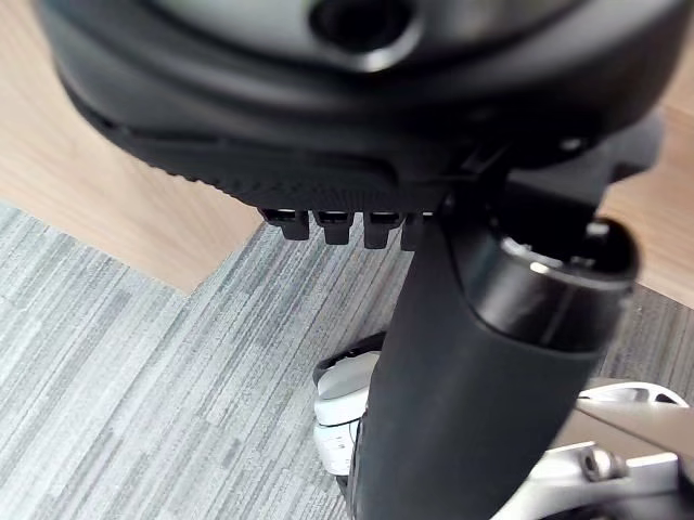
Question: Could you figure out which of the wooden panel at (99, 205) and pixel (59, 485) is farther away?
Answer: Pixel (59, 485).

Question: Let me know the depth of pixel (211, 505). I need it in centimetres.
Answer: About 52.3 centimeters.

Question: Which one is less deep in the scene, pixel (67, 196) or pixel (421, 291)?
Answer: Pixel (421, 291).

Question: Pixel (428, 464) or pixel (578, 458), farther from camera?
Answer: Pixel (578, 458).

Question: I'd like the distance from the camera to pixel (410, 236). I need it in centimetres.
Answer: About 12.0 centimeters.

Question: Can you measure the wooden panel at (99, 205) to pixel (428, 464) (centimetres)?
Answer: About 40.7 centimeters.

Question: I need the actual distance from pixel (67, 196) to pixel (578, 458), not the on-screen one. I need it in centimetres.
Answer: About 42.3 centimeters.

